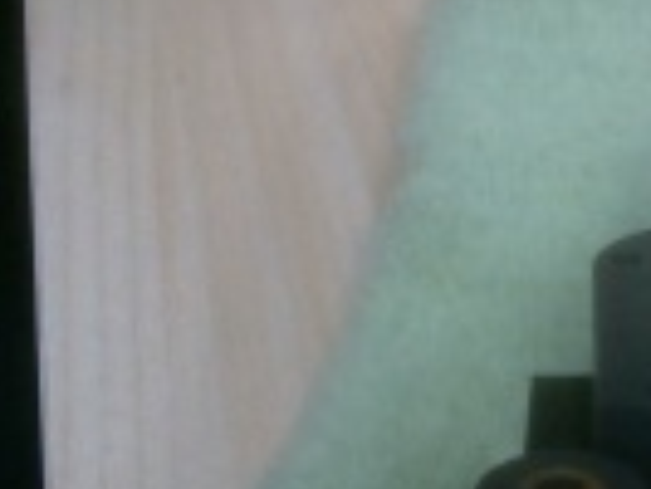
Assess if the plain mitten near (643, 173) is at a larger distance from the camera than pixel (389, 202). (yes/no)
Answer:
no
Along the viewing direction, how far away is pixel (452, 46)?
Answer:
~0.130 m
From where this photo was taken, how far away is pixel (335, 41)?
Answer:
~0.155 m
Depth estimate for pixel (139, 100), please.
Answer:
~0.158 m
Is pixel (408, 168) nearer than 0.3 m to the camera or not? (yes/no)
Answer:
yes
Find the distance between pixel (364, 17) and the camera.
Answer:
~0.155 m
Distance of pixel (90, 378) from the lens?
Answer:
~0.143 m
